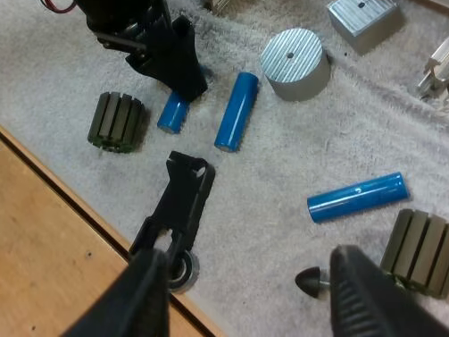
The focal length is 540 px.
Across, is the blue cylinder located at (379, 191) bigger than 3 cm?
no

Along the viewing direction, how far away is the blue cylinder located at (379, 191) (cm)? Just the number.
35.8

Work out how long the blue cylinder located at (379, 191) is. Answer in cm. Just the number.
6.4

